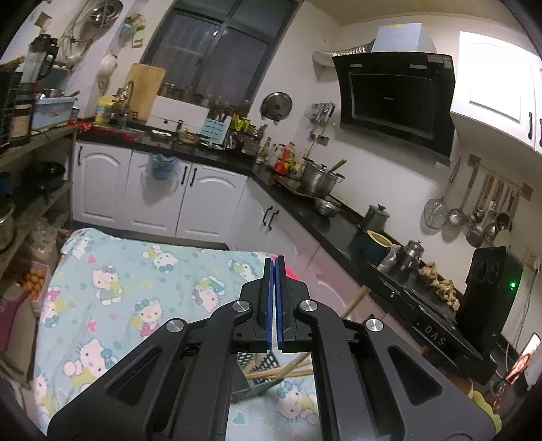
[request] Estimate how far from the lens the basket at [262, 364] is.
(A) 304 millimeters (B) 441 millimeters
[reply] (A)
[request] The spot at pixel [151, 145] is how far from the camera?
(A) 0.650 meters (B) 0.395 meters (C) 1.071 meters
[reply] (C)
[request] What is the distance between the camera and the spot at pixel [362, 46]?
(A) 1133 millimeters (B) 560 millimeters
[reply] (A)
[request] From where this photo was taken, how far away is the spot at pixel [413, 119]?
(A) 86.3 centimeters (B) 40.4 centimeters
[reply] (A)
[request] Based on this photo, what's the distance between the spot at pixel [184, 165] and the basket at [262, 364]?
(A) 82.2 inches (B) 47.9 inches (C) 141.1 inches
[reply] (B)
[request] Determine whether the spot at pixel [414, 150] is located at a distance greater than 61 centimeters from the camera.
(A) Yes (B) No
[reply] (A)
